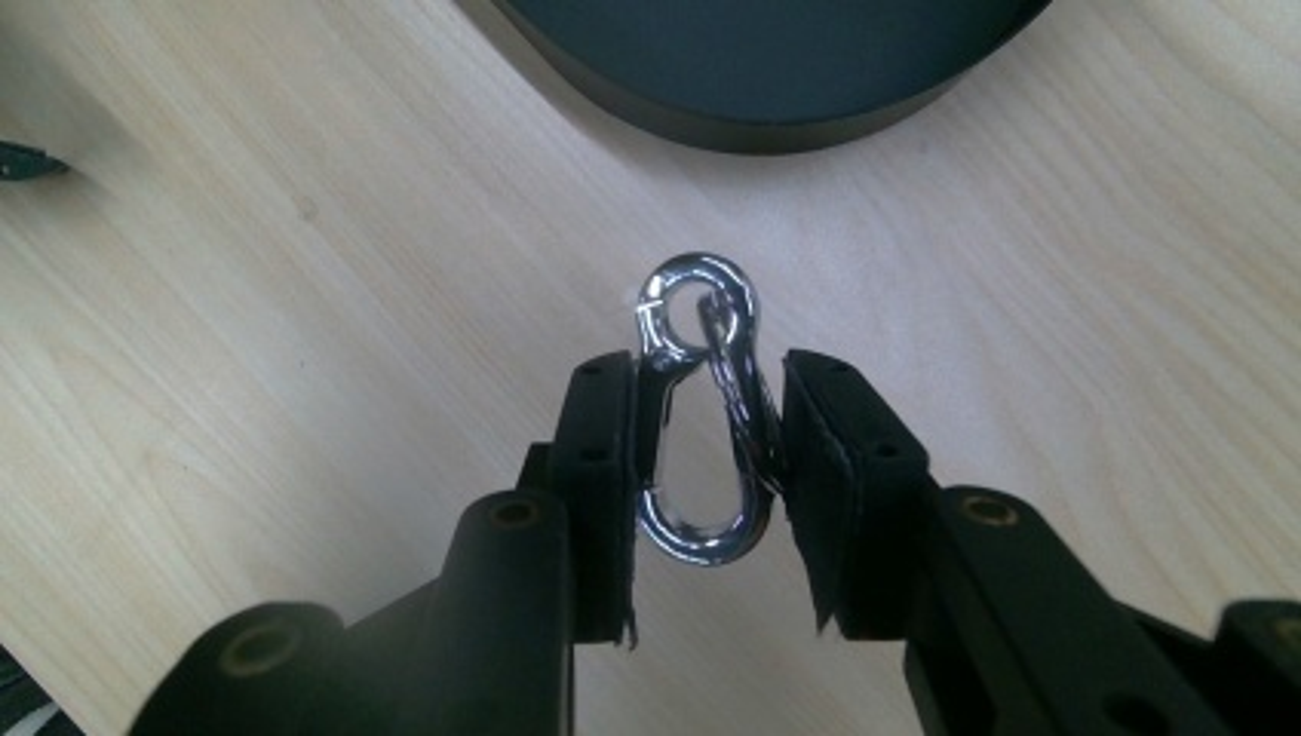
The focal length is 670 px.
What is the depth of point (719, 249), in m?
0.175
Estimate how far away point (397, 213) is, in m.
0.178
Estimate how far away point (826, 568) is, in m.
0.082
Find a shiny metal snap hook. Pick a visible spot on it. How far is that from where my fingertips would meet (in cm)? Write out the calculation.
Where the fingertips would meet: pixel (702, 406), depth ≈ 11.2 cm
Shiny metal snap hook: pixel (701, 544), depth ≈ 9.4 cm
Forward = object depth - fingertip depth = 9.4 - 11.2 = -1.8 cm
Right of the fingertips ≈ -0.2 cm
Down from the fingertips ≈ 1.8 cm
Distance = √(forward² + right² + down²) = √((-1.8)² + (-0.2)² + 1.8²) = 2.6 cm
